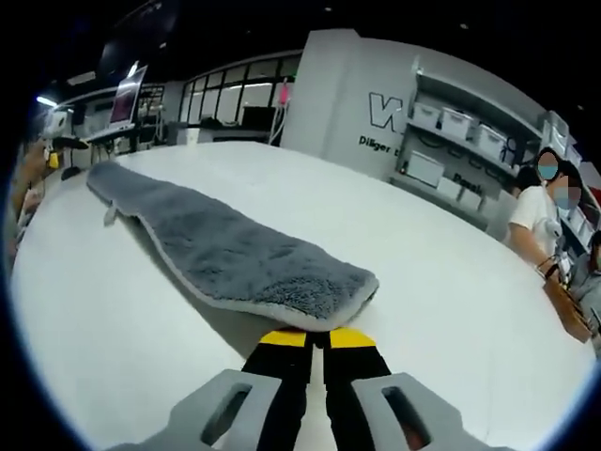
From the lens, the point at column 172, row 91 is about 3.99 meters away.
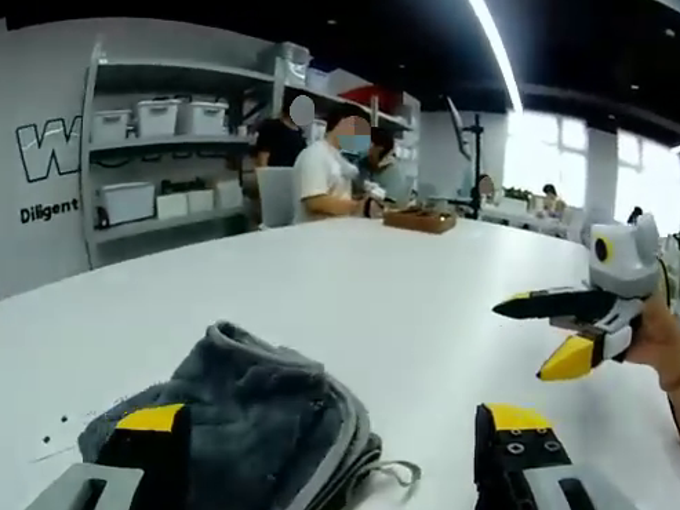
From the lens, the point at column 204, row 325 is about 0.37 meters away.
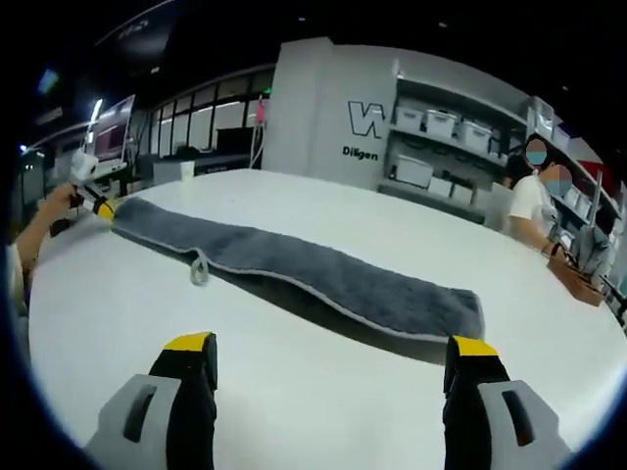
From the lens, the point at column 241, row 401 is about 0.11 meters away.
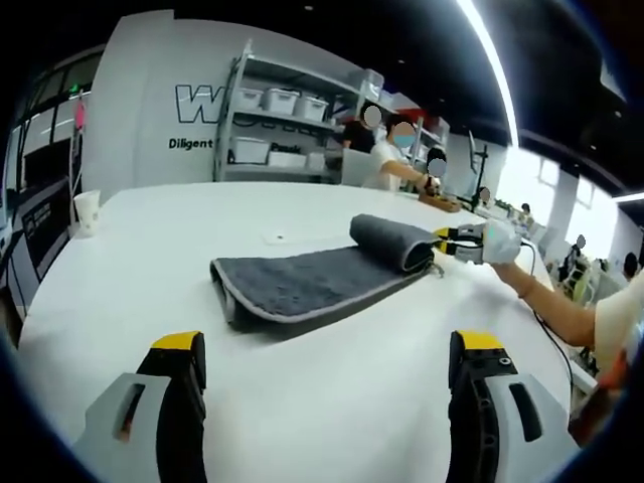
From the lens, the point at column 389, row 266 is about 0.34 meters away.
